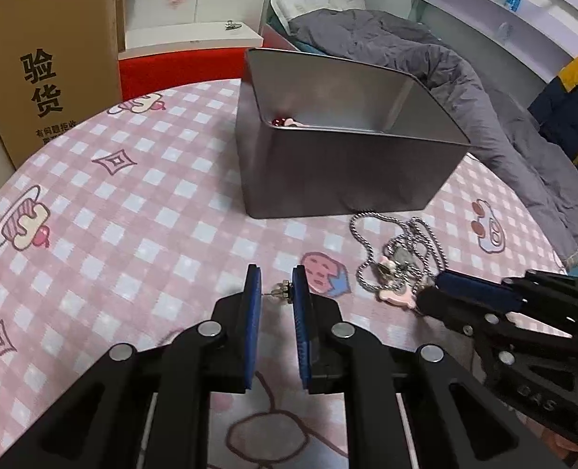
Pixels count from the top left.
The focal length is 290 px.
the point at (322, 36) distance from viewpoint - 1061 millimetres
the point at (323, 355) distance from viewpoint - 77 millimetres
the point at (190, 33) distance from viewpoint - 1046 millimetres
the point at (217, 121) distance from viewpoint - 217 millimetres
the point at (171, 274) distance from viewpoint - 143 millimetres
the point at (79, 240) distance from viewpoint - 136 millimetres
